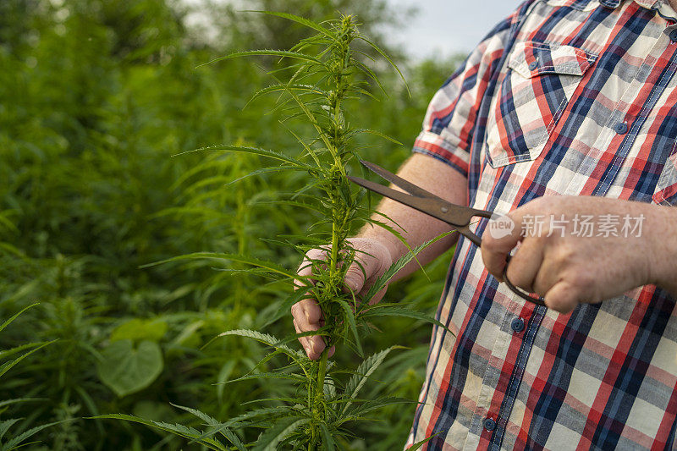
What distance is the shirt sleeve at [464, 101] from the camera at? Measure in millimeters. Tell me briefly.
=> The depth of the shirt sleeve at [464, 101] is 845 millimeters.
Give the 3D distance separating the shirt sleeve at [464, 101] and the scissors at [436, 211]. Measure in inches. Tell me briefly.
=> The estimated distance from the scissors at [436, 211] to the shirt sleeve at [464, 101] is 9.9 inches.
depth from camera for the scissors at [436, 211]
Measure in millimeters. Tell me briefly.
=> From where the picture was taken, the scissors at [436, 211] is about 645 millimeters away.
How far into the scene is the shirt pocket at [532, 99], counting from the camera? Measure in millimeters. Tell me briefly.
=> Relative to the camera, the shirt pocket at [532, 99] sits at a depth of 763 millimeters.
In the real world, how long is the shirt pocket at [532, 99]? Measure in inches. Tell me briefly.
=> Along its longest axis, the shirt pocket at [532, 99] measures 6.2 inches.
